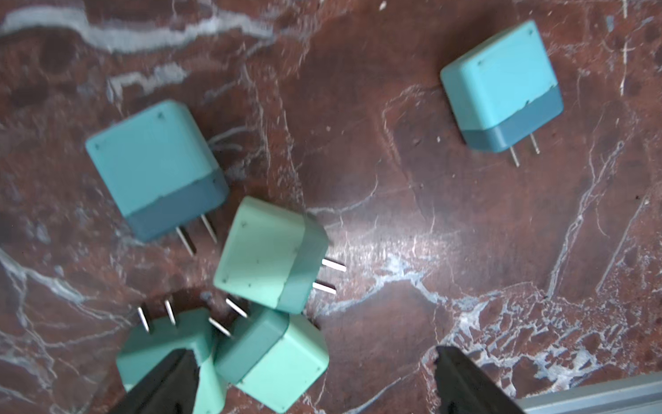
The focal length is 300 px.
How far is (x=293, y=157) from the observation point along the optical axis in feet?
0.51

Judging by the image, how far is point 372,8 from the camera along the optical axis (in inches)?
5.73

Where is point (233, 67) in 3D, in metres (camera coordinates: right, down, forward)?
(-0.047, -0.063, 0.139)

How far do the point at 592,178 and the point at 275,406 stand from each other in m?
0.23

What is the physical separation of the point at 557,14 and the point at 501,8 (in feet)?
0.11

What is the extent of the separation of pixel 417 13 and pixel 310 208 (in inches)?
4.28

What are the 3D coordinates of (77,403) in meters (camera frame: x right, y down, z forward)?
(-0.141, 0.102, 0.161)

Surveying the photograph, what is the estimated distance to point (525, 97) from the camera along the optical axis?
0.14m

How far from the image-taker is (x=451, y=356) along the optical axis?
0.09 metres

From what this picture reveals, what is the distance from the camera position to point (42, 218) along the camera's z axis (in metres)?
0.14

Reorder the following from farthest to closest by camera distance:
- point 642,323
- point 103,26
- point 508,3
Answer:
1. point 642,323
2. point 508,3
3. point 103,26

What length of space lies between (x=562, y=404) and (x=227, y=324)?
25.1cm

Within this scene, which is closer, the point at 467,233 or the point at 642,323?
the point at 467,233

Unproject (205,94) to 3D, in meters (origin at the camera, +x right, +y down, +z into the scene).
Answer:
(-0.061, -0.051, 0.139)

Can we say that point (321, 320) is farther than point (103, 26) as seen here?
Yes

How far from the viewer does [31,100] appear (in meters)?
0.12

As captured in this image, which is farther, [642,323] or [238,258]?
[642,323]

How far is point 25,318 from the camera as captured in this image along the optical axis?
14.6 centimetres

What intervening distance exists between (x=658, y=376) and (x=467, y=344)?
0.17 metres

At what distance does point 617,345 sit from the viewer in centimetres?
23.5

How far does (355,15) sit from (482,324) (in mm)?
193

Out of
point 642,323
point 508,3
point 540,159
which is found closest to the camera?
point 508,3

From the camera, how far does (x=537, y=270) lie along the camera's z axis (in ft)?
0.67
